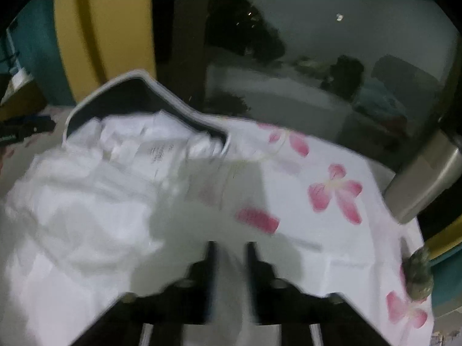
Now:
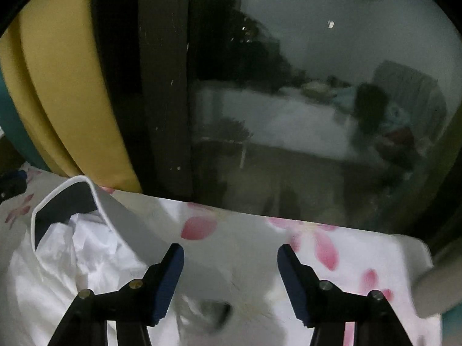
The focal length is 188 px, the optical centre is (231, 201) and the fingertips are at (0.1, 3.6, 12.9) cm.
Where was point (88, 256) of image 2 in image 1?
[115, 139]
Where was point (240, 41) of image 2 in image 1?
[246, 25]
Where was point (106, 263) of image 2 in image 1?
[130, 140]
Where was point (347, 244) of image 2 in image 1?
[317, 146]
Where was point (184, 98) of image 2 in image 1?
[201, 53]
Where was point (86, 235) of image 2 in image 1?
[114, 127]
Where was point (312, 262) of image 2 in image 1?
[287, 148]
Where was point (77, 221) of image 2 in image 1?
[109, 119]
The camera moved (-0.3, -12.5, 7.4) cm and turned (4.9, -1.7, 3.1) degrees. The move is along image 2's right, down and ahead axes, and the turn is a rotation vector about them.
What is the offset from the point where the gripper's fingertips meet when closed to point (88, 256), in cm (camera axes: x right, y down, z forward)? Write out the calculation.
Match in image 1: (115, 139)
Lens distortion: too large to triangulate
Estimated depth ≈ 16.2 cm
Right of the camera ≈ -16.4 cm
Down from the camera ≈ 6.4 cm
Offset = (right, down, depth) - fingertips = (-16.4, 6.4, 16.2) - (0.1, 3.6, 12.9) = (-16.5, 2.8, 3.3) cm
Between the fingers? no
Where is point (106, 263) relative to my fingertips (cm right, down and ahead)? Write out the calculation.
Match in image 1: (130, 140)
Lens distortion: too large to triangulate
Estimated depth ≈ 15.9 cm
Right of the camera ≈ -13.3 cm
Down from the camera ≈ 6.7 cm
Offset = (right, down, depth) - fingertips = (-13.3, 6.7, 15.9) - (0.1, 3.6, 12.9) = (-13.4, 3.1, 3.0) cm
Between the fingers? no
